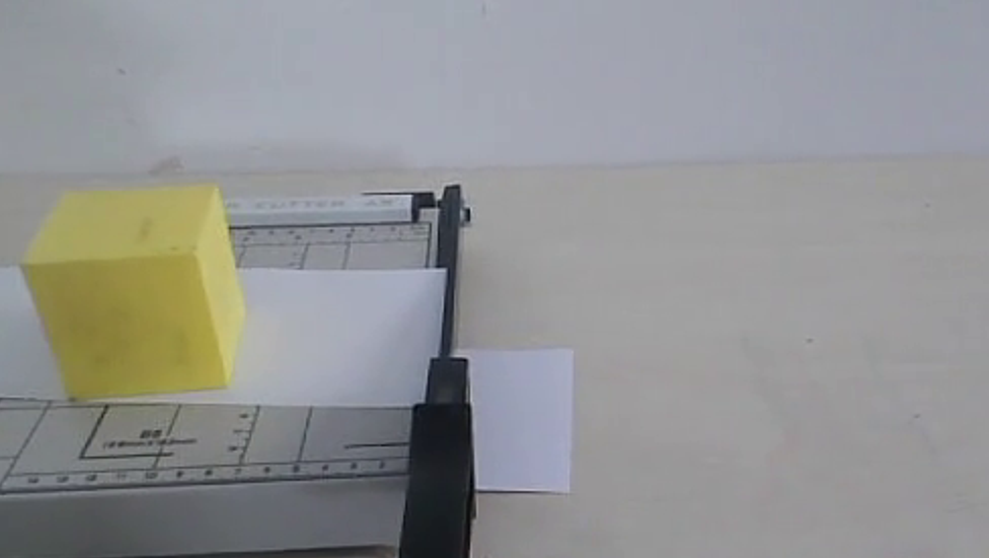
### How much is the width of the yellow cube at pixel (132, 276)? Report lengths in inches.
around 2.9 in

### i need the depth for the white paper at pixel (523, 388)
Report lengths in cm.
around 46.2 cm

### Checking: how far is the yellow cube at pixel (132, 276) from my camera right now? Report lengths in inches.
around 14.3 in

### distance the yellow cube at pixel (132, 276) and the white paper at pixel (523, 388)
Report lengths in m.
around 0.172 m

